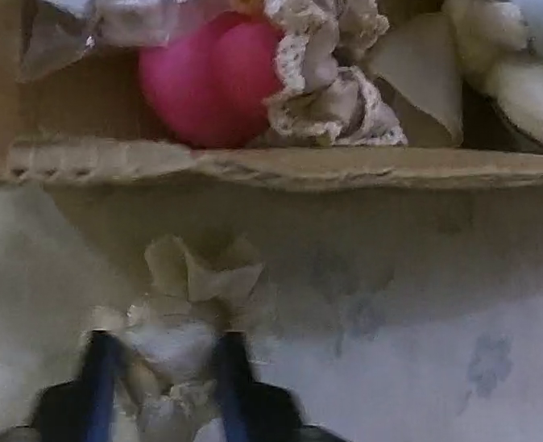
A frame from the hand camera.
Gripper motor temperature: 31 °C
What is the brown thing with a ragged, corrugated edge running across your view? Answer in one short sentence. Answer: It is the edge of a cardboard box.
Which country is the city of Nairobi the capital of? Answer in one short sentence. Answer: Nairobi is the capital of Kenya.
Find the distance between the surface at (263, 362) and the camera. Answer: 141 mm.
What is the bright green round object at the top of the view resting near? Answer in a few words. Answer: It's pink, not green, near lacy fabric.
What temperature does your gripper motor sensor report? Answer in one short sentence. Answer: The gripper motor is at 31 °C.
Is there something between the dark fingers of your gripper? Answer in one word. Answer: Yes
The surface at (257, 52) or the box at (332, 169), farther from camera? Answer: The surface at (257, 52).
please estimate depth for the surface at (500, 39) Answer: 145 mm.
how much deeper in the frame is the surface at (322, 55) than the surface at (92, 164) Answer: 56 mm.
